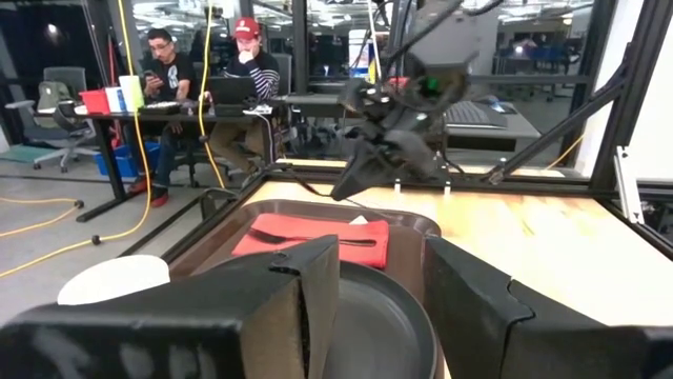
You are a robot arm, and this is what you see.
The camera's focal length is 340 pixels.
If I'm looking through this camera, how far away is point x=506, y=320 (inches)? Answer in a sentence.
Relative to the camera, point x=506, y=320 sits at a depth of 2.4 in.

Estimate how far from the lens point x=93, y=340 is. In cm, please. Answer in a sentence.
The camera is separated from point x=93, y=340 by 3.5 cm.

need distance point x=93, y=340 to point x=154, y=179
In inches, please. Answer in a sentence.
Point x=93, y=340 and point x=154, y=179 are 114.7 in apart.

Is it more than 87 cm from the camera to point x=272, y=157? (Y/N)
Y.

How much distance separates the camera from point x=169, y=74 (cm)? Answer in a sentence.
The range from the camera to point x=169, y=74 is 259.0 cm.

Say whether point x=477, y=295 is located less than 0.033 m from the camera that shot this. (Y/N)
N.

